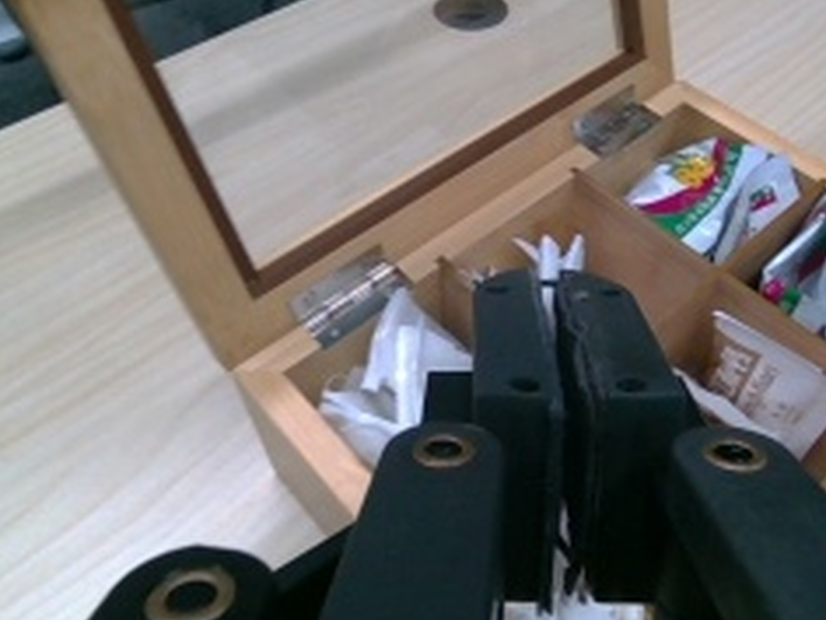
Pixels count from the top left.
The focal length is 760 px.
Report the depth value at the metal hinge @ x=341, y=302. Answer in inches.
The camera is 10.2 in from the metal hinge @ x=341, y=302.
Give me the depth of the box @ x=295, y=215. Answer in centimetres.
Approximately 24.7 cm.
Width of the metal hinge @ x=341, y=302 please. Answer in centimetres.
That'd be about 1.9 cm.
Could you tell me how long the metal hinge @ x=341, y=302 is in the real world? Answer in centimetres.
Around 3.6 cm long.
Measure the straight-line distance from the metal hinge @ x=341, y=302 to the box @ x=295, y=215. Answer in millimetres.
Somewhere around 33 mm.
